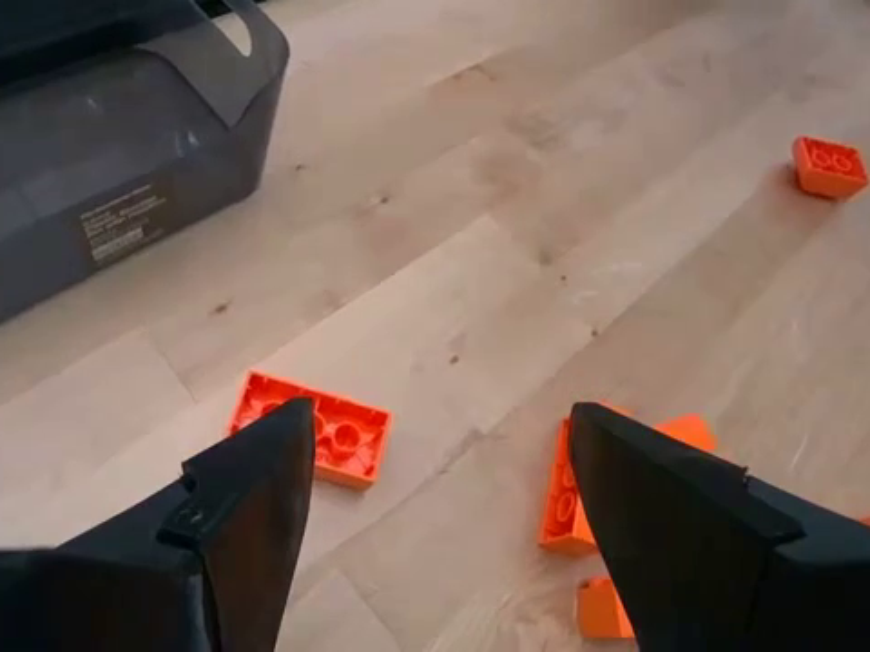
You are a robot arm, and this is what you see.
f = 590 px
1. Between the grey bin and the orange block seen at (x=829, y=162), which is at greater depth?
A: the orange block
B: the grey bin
A: the orange block
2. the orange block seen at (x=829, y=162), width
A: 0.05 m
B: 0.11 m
A: 0.05 m
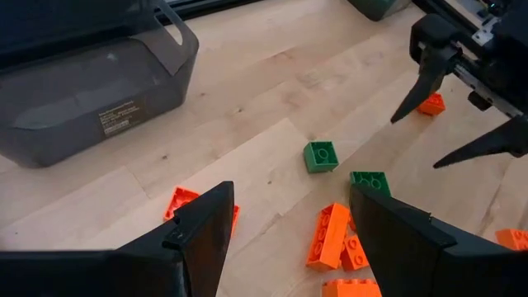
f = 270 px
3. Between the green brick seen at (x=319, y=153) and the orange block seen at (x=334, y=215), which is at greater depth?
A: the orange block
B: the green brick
B: the green brick
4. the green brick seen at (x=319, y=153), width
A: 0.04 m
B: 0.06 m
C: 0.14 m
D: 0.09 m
A: 0.04 m
